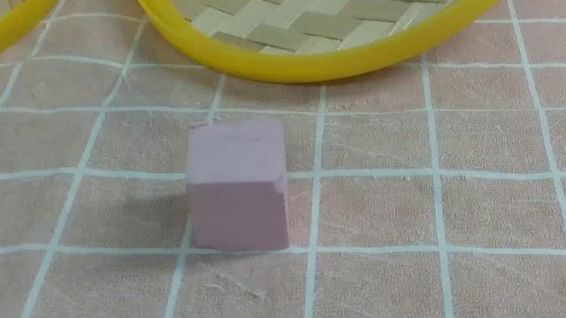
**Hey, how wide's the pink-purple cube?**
About 1.4 inches.

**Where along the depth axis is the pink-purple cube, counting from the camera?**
It's roughly 10.5 inches from the lens.

